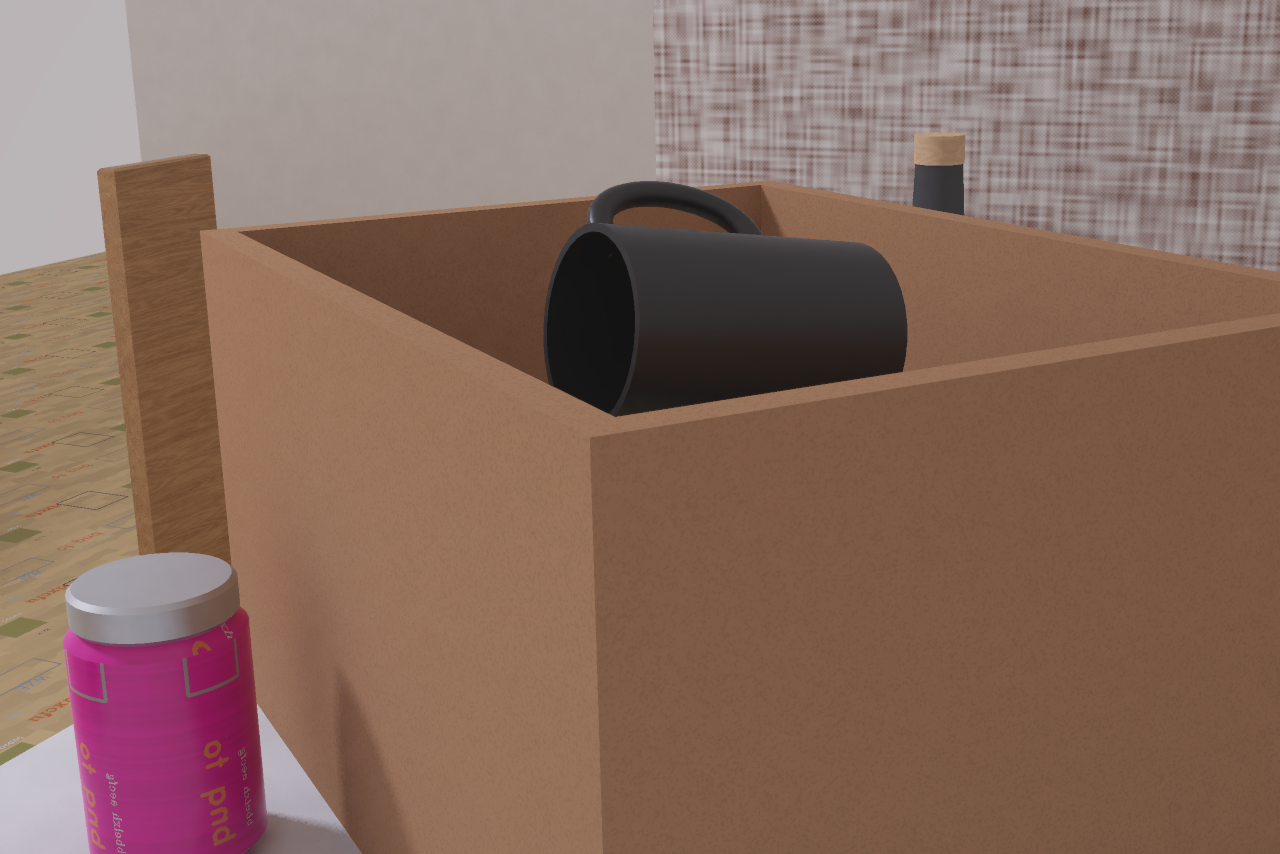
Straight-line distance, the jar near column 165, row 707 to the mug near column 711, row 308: 24.5 cm.
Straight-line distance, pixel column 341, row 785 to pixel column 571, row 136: 418.5 cm.
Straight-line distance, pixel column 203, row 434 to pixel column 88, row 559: 53.7 cm.
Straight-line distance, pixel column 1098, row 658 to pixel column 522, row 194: 447.9 cm.
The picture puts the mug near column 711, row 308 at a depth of 54.9 cm.
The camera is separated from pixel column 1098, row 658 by 48.0 cm.
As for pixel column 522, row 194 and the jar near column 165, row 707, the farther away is pixel column 522, row 194.
